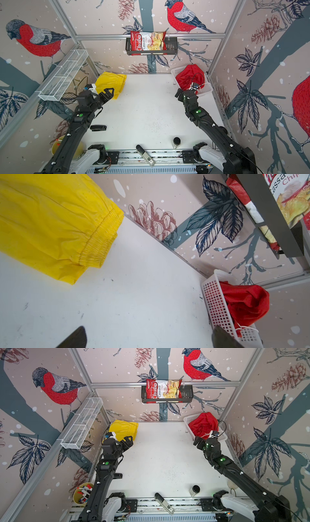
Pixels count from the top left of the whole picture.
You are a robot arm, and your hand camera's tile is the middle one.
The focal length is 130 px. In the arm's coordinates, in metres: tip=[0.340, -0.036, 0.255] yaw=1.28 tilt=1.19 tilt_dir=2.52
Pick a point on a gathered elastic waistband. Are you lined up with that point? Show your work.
Gathered elastic waistband: pixel (100, 241)
Where the gripper would land if lowered straight down: (67, 346)
Gap right in the picture ≈ 0.002 m
Gap up in the picture ≈ 0.224 m
Picture right, in the arm's axes = (cos(yaw), sin(yaw)) = (cos(1.28), sin(1.28)) = (0.287, 0.958)
Picture up, in the arm's axes = (-sin(yaw), cos(yaw)) = (-0.958, 0.287)
Move = gap right × picture right + gap up × picture up = 0.002 × (0.287, 0.958) + 0.224 × (-0.958, 0.287) = (-0.214, 0.066) m
New position = tip + move = (0.340, -0.036) + (-0.214, 0.066) = (0.126, 0.030) m
Length of the move = √((-0.214)² + 0.066²) = 0.224 m
Lined up (within 0.02 m)? 0.224 ≥ 0.02, so no
